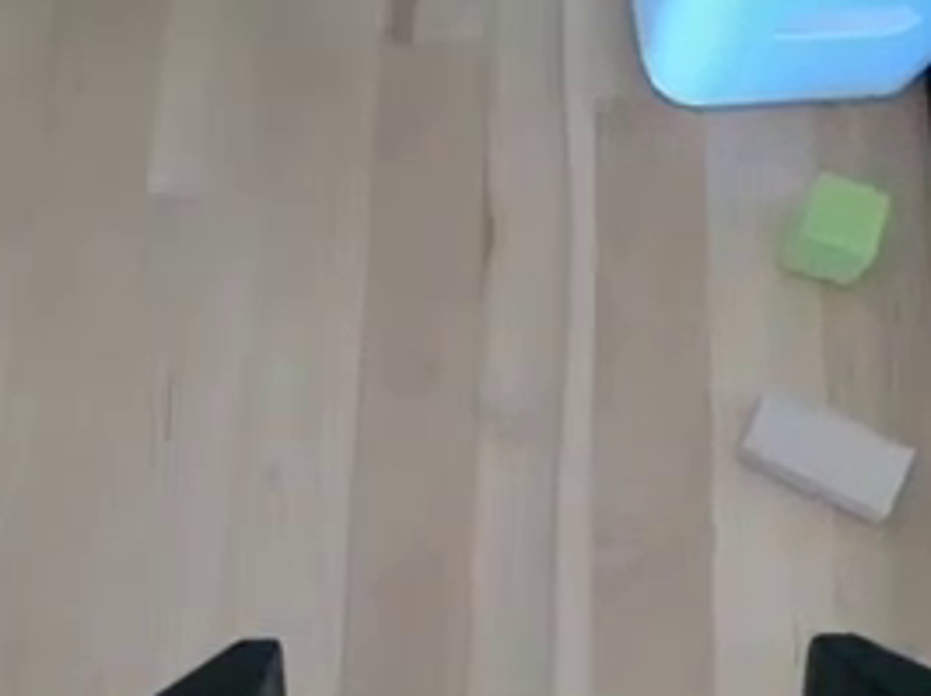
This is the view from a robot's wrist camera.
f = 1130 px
Where would the green block at (834,229) land, bottom or top, once the image is given a quarter-turn clockwise?

bottom

Should the camera pan right to bring the green block at (834,229) to the centre of the shot?

yes

